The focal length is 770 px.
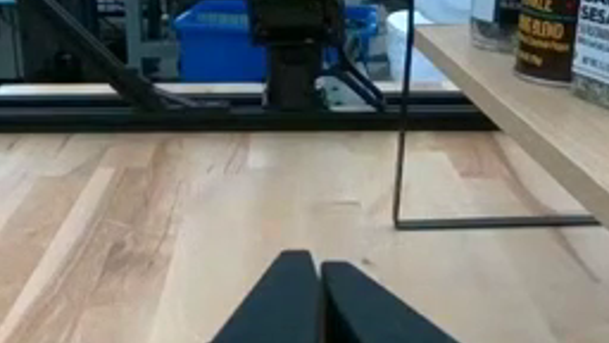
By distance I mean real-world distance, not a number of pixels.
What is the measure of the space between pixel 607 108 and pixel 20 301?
34.2cm

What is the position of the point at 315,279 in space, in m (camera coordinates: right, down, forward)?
(0.001, 0.013, 0.096)

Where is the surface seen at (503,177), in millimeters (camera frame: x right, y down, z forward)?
(163, 5, 654)

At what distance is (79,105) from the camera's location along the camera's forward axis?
31.27 inches

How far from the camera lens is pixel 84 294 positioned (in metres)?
0.47

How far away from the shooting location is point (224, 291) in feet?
1.55

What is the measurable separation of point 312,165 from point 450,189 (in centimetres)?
12.1

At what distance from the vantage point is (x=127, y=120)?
0.76 meters

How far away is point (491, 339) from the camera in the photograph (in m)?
0.43

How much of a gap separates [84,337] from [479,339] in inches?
8.59

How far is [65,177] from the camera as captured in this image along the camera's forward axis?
64.5 cm

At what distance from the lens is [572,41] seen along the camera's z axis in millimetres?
352

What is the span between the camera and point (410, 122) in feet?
2.52

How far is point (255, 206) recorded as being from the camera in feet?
1.94

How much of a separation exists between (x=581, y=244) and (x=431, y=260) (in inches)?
4.26

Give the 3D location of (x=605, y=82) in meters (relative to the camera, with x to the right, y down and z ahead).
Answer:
(0.123, -0.037, 0.326)

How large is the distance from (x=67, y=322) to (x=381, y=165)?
326mm
